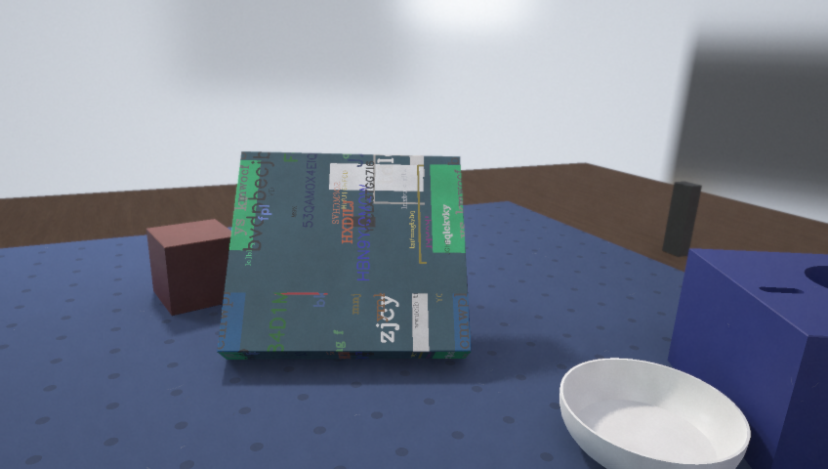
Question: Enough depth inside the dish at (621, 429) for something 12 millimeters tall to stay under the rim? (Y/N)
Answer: Y

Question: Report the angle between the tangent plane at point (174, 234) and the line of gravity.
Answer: 90°

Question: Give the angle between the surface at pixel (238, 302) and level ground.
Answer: 49°

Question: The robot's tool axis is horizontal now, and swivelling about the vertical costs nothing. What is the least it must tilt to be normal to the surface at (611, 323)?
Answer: 90°

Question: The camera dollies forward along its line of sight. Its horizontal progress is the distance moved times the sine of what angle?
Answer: 72°

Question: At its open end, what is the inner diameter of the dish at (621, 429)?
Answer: 80 millimeters

